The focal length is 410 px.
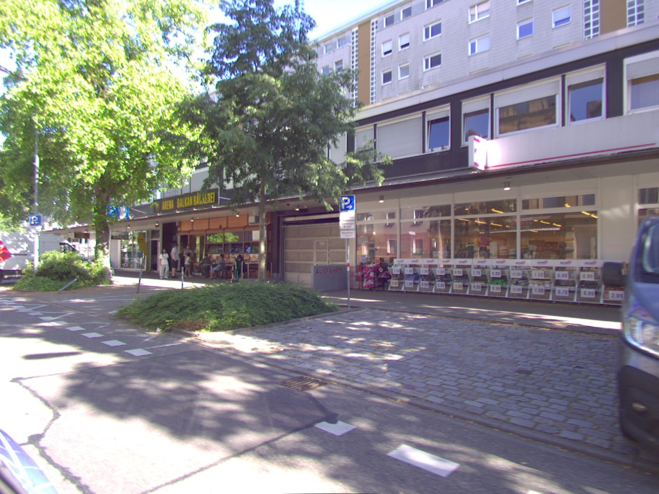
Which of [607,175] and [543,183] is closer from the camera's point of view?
[607,175]

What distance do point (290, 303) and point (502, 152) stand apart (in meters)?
6.86

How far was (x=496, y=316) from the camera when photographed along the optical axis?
29.9ft

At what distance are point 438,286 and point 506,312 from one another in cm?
400

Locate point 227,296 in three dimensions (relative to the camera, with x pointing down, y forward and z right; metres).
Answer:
(0.98, 8.46, -2.08)

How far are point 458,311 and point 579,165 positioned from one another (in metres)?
4.44

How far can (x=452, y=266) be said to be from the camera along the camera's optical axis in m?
14.0

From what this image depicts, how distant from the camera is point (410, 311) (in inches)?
397

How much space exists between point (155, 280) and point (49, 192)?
7401 millimetres

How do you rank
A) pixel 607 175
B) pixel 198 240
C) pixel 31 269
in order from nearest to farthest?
1. pixel 607 175
2. pixel 31 269
3. pixel 198 240

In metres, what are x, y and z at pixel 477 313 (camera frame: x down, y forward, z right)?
(1.50, 9.45, 3.44)

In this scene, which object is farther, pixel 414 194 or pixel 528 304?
pixel 414 194

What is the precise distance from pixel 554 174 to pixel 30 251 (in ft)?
78.3

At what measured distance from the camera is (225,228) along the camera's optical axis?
915 inches

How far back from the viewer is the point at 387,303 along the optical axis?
1178cm

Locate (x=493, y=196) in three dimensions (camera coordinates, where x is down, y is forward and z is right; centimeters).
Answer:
(-157, 1311, 527)

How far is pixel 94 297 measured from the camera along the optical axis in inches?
571

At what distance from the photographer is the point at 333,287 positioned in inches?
648

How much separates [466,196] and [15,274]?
21.5 metres

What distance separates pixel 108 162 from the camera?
16419 mm

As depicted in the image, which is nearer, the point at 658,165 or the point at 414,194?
the point at 658,165

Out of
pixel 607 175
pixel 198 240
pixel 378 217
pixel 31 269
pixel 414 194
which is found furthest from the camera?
pixel 198 240

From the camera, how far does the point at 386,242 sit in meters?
18.9
